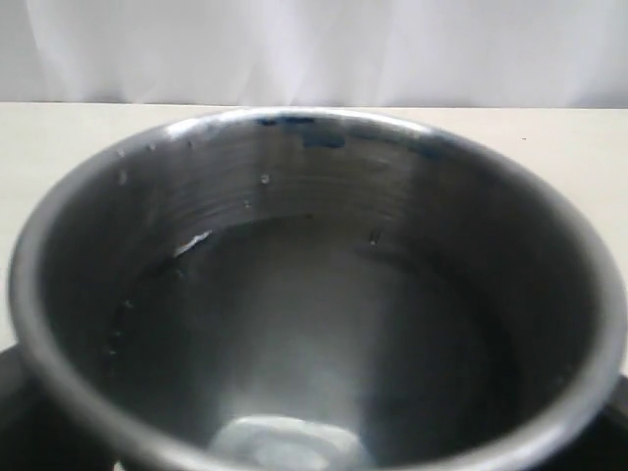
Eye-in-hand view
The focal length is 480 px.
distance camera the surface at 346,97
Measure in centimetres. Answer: 41.6
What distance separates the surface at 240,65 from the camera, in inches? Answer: 15.3
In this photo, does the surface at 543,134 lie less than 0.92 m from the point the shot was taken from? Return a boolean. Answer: True
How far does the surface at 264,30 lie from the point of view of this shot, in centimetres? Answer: 37.4
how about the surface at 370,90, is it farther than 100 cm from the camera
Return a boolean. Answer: False
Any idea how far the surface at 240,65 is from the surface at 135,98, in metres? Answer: 0.091
